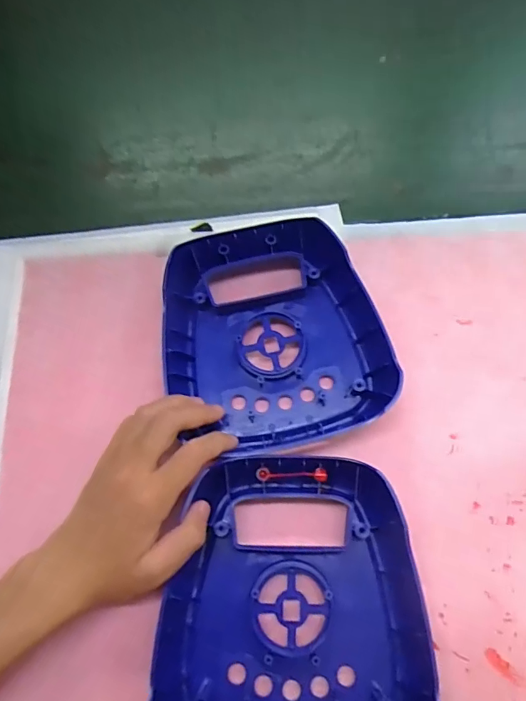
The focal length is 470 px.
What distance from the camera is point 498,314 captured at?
1.306 feet

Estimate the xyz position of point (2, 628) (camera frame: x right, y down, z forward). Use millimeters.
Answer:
(-153, 163, 273)

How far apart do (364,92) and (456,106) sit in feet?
0.318

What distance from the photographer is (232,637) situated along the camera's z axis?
31.2cm

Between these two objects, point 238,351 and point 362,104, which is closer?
point 238,351

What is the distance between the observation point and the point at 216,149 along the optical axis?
0.478m

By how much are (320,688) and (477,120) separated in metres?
0.521

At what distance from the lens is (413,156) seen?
18.49 inches

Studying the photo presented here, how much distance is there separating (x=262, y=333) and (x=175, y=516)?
153 millimetres

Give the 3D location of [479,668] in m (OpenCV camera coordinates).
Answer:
(0.141, 0.207, 0.304)

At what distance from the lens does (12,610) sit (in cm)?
27.6

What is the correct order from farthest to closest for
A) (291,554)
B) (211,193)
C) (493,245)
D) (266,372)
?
(211,193)
(493,245)
(266,372)
(291,554)

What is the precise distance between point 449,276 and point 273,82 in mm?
282

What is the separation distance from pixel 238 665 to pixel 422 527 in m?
0.156

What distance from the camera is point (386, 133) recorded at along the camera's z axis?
18.95 inches

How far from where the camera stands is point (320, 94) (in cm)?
50.1

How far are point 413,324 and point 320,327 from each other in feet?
0.262

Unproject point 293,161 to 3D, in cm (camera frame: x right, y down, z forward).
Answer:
(3.1, -19.0, 46.8)

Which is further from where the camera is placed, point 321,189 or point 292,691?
point 321,189

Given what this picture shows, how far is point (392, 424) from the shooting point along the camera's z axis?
0.363 meters

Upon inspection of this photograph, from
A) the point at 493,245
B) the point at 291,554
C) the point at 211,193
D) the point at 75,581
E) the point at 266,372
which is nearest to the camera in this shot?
the point at 75,581

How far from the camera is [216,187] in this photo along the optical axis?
0.463 metres

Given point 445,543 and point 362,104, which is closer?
point 445,543
